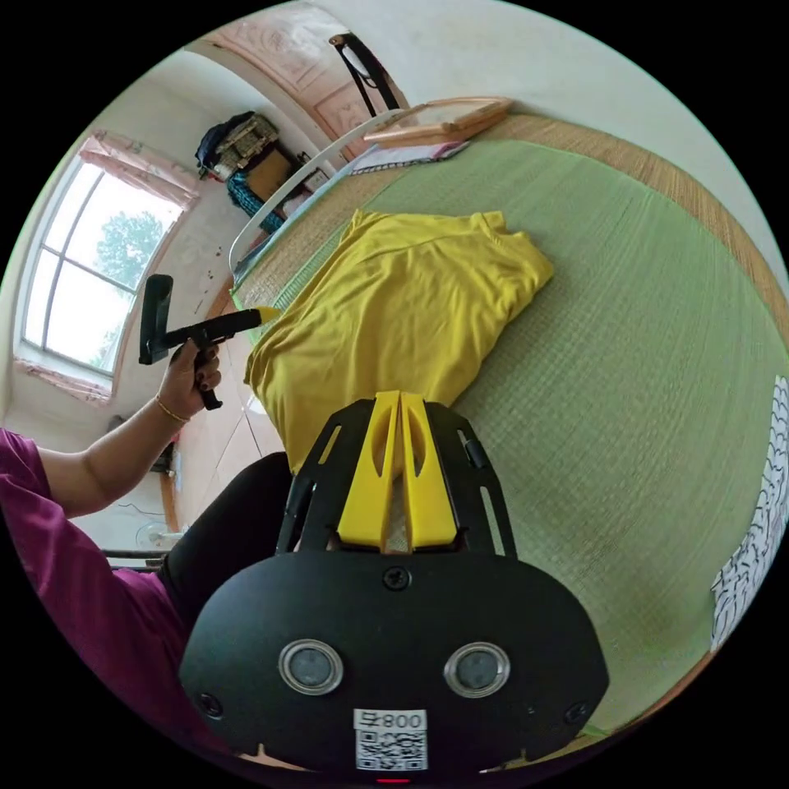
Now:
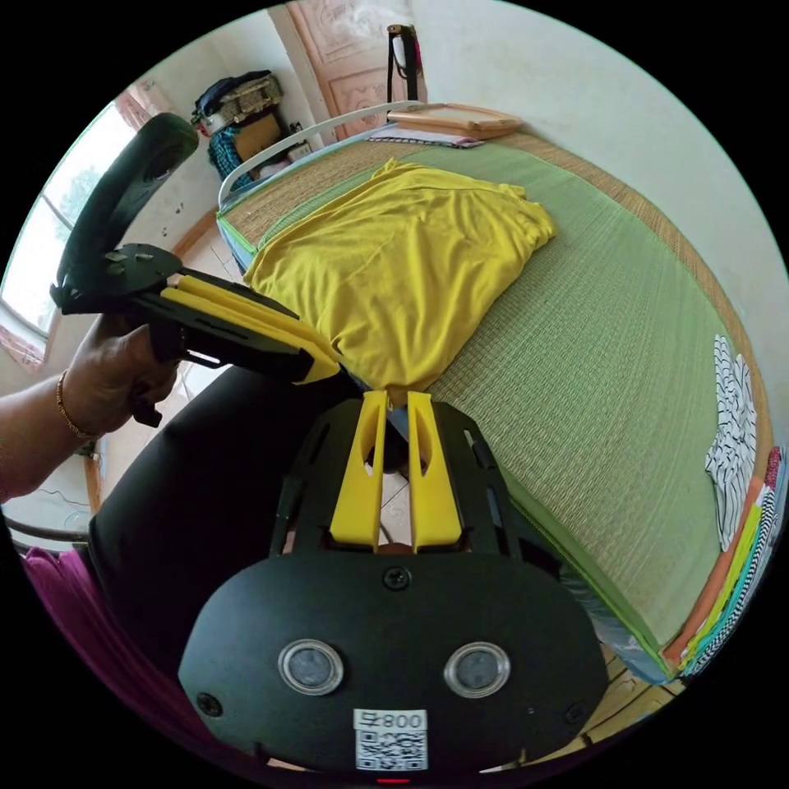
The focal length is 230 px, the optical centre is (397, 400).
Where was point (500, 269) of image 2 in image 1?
[448, 375]
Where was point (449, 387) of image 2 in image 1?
hidden
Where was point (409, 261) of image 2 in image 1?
[353, 378]
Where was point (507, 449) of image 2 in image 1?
hidden
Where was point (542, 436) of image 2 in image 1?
hidden
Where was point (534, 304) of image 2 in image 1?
[493, 414]
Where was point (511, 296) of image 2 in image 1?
[464, 405]
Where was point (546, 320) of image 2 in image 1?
[505, 436]
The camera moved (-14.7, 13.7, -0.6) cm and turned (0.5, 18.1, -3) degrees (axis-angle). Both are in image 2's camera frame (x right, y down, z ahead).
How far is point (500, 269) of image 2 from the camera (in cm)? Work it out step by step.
In image 1: (448, 375)
Lens distortion: too large to triangulate
Estimated depth: about 23.9 cm
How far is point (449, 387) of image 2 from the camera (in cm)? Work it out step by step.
In image 1: hidden, so can't triangulate
Estimated depth: about 22.0 cm
